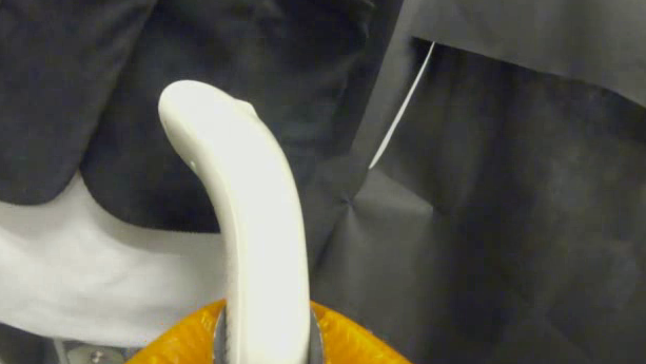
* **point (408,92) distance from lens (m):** 0.887
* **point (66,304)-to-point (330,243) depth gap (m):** 0.774
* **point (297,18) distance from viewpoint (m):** 0.218
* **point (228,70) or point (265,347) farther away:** point (228,70)
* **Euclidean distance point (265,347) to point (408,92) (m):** 0.899
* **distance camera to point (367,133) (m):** 0.902
